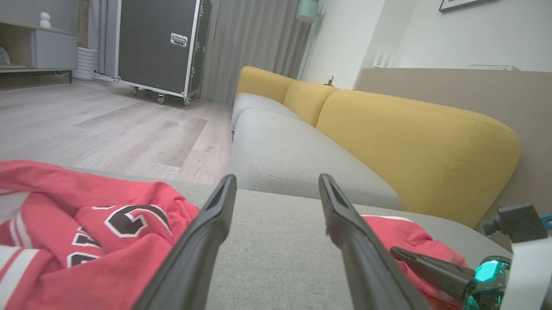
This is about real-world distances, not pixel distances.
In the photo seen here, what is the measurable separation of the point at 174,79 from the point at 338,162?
215.0cm

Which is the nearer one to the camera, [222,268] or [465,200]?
[222,268]

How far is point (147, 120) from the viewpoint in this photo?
5.639 ft

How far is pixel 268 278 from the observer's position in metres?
0.224

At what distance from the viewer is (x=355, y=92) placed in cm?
136.1

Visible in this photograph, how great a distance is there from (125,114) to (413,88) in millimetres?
2113

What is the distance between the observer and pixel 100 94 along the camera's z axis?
2022 mm

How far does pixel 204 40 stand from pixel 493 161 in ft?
10.074

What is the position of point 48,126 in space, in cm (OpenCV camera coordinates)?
(-132.7, -22.4, 116.3)

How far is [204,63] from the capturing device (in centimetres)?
319.2

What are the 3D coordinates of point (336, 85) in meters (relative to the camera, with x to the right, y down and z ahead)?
(0.614, -0.818, 2.143)

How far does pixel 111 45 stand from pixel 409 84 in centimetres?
363.5

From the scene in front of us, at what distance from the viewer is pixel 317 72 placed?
272.0 centimetres

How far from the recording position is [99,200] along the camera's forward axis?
20.0 centimetres

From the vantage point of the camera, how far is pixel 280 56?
3357 mm

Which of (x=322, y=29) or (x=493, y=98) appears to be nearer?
(x=493, y=98)

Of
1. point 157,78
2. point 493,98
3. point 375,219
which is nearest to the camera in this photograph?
point 375,219

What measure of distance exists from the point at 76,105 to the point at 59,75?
121.9 cm

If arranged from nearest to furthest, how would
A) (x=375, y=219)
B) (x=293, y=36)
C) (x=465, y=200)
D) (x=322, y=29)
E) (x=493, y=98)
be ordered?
(x=375, y=219) → (x=465, y=200) → (x=493, y=98) → (x=322, y=29) → (x=293, y=36)

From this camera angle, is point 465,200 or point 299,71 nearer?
point 465,200

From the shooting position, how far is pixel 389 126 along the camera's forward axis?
937 mm

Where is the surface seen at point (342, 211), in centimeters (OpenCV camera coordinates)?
(2.5, 1.8, 8.1)

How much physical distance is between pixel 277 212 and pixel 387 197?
53.8 cm
